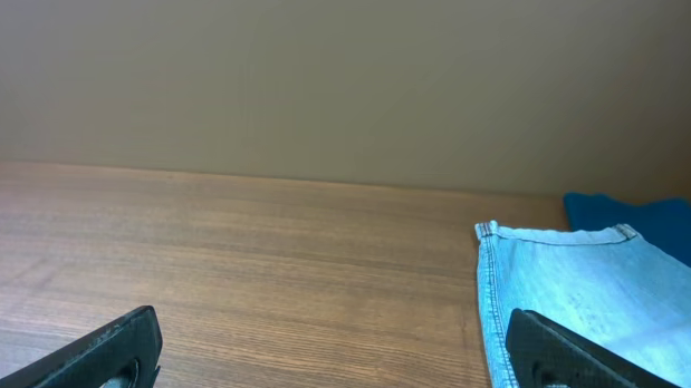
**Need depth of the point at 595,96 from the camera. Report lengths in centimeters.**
51.5

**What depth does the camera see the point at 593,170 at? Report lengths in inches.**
22.3

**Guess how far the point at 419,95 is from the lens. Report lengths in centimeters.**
54.8

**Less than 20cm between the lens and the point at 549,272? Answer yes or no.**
No.

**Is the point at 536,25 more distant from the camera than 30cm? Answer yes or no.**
Yes.

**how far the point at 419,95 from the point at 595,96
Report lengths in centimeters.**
24.8

